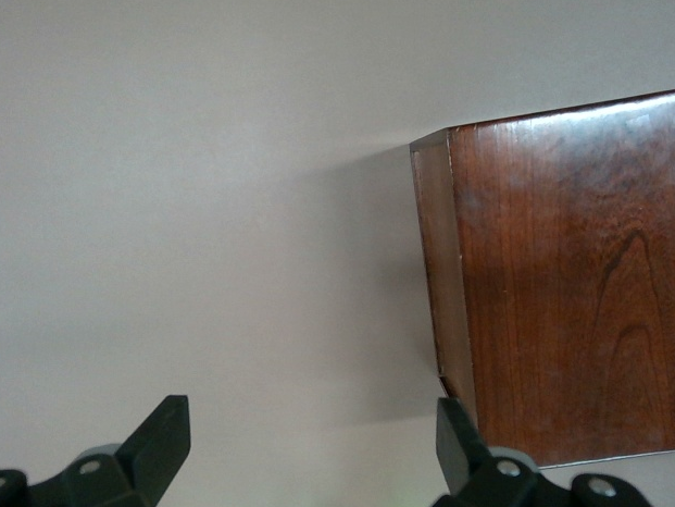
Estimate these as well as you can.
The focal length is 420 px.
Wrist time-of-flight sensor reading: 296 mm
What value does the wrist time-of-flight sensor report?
The wrist time-of-flight sensor reports 296 mm.

So how far is the box at [563, 288] from the spot at pixel [638, 178], in millimeters?
~113 millimeters

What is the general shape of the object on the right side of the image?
Rectangular and box-like

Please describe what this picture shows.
The picture shows a glossy, reddish-brown wooden object against a plain pale surface, with two black gripper fingers visible along the bottom edge.

